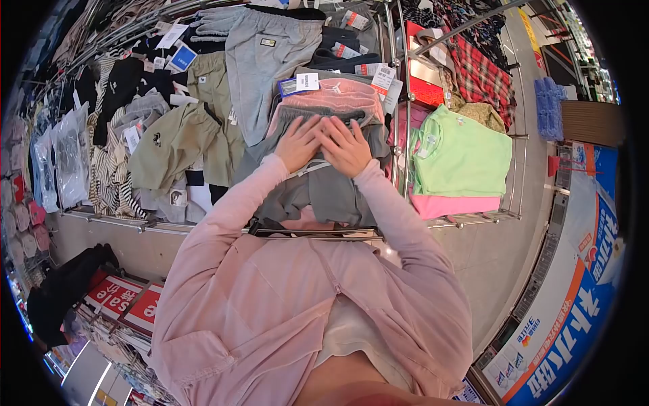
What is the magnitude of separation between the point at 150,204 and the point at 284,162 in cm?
47.4

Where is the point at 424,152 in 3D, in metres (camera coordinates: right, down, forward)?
(0.340, -0.118, 0.567)

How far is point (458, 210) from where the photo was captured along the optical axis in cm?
64.6

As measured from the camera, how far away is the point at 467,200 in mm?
642

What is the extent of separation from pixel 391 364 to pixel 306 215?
47.7 centimetres

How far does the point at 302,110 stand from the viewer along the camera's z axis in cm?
46.1

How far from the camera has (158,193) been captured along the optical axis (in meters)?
0.525

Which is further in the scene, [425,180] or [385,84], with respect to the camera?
[425,180]

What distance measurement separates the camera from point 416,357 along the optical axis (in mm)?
139

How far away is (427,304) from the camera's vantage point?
222 mm

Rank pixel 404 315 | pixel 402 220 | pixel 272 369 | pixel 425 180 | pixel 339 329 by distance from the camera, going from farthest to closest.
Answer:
pixel 425 180
pixel 402 220
pixel 404 315
pixel 339 329
pixel 272 369

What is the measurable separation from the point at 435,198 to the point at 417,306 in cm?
48.5

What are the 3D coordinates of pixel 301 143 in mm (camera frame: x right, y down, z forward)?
(-27, -105, 447)

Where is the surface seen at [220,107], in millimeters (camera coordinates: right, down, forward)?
(-258, -233, 501)

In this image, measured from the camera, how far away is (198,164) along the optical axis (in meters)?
0.571

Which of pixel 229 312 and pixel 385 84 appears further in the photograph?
pixel 385 84

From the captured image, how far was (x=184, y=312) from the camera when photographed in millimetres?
163

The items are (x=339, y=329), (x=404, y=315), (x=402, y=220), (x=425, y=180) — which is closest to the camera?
(x=339, y=329)

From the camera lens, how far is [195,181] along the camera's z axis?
574 mm

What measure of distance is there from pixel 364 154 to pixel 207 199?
1.570ft

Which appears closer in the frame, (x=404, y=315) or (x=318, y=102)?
(x=404, y=315)

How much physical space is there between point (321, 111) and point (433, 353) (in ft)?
1.648

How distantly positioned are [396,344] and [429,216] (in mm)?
517
